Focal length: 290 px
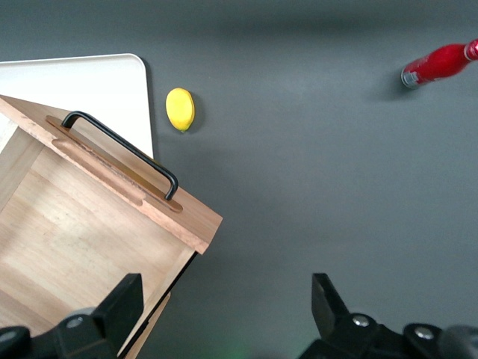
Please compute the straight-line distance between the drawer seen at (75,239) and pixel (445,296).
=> 766 millimeters
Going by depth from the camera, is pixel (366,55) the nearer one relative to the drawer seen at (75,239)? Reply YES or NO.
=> NO
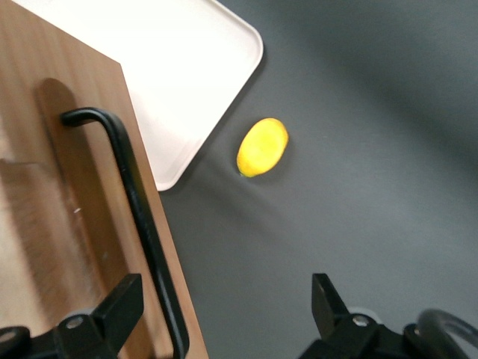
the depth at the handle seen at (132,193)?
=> 169 millimeters
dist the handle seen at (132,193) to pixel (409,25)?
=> 412 millimeters
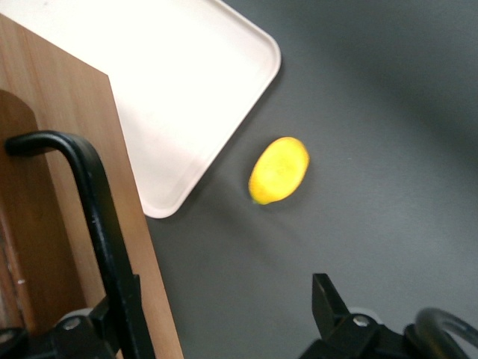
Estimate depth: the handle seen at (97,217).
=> 110 millimeters
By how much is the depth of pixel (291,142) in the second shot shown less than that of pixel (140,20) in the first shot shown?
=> 182 millimeters
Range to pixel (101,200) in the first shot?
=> 361 millimeters
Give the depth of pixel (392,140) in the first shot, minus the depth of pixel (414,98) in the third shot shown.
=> 271 millimeters
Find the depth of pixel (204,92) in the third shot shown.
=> 366 millimeters
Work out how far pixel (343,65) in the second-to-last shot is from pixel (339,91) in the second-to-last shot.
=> 34 millimeters
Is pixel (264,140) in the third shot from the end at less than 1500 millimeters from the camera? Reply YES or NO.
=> YES
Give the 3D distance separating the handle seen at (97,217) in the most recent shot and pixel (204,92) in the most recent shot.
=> 285 millimeters
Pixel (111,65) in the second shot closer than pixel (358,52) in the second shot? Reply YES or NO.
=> YES
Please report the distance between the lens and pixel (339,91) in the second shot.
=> 396 millimeters
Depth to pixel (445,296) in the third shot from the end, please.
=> 656 millimeters
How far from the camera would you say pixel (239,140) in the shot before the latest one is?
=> 421 millimeters
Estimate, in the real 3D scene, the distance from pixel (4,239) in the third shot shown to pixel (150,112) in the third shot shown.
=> 287 millimeters
